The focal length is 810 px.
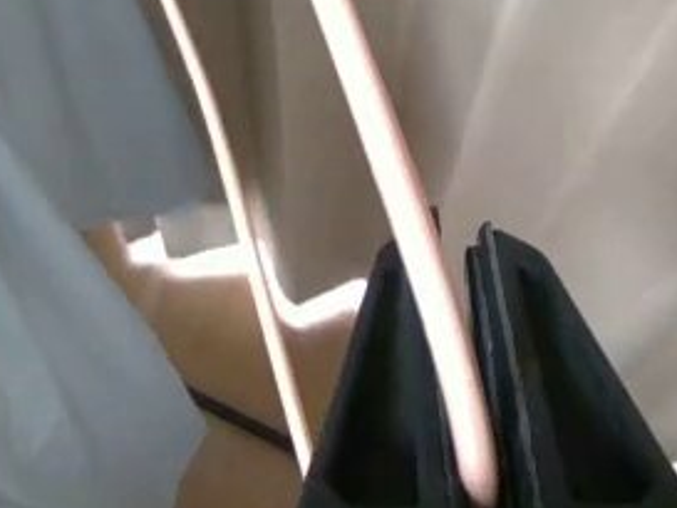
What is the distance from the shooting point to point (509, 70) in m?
0.592

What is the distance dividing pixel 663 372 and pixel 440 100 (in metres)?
0.435

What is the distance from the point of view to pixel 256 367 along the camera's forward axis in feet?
3.764

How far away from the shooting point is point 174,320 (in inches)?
46.06

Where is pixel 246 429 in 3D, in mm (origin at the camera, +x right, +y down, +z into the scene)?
(-124, 244, 1105)

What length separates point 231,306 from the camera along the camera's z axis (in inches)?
46.52

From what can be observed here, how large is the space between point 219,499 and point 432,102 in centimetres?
65.0

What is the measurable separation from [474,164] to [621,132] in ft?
0.509

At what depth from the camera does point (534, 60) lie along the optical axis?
572 millimetres

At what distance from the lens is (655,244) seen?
68.3cm

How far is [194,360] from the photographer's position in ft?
3.773

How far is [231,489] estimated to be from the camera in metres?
1.075

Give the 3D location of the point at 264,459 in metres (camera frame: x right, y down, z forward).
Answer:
(-0.099, 0.282, 1.090)

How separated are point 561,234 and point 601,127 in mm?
161

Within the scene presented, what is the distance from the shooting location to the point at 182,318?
1173 millimetres

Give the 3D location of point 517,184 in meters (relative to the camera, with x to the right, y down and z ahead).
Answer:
(0.160, -0.061, 0.708)
